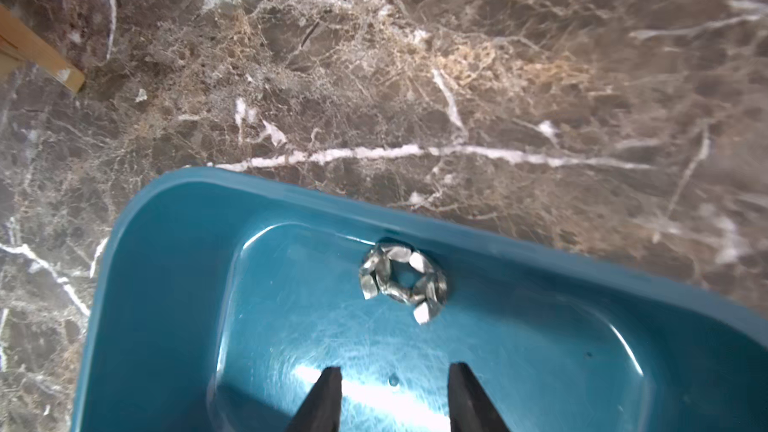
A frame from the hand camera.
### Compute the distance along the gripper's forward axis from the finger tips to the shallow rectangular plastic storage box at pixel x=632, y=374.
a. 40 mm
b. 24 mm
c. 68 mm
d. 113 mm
b. 24 mm

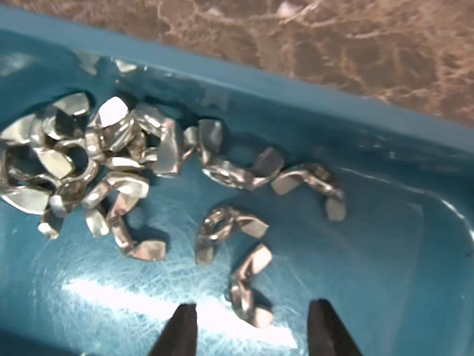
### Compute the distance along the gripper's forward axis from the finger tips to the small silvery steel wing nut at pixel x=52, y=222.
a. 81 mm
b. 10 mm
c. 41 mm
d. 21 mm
c. 41 mm

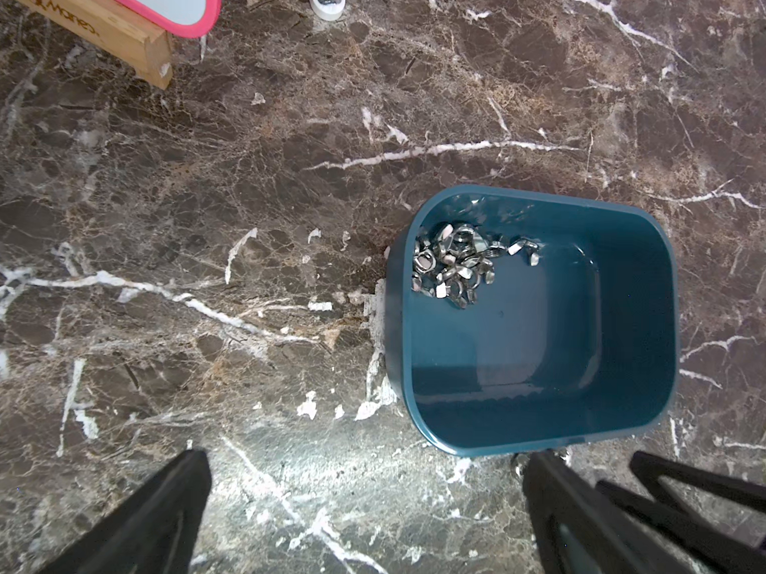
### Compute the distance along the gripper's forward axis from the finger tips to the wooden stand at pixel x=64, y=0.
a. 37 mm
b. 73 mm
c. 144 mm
c. 144 mm

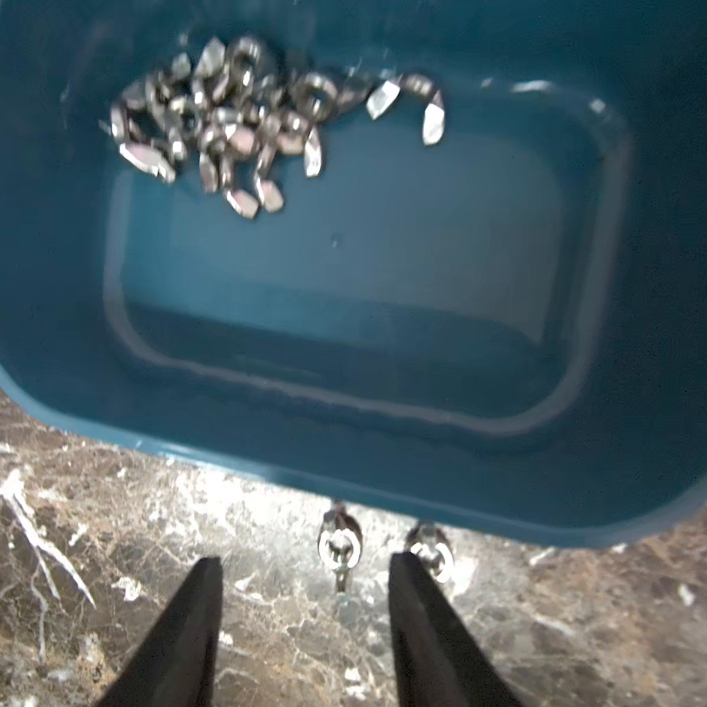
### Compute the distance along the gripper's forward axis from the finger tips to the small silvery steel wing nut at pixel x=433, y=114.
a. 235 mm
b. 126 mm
b. 126 mm

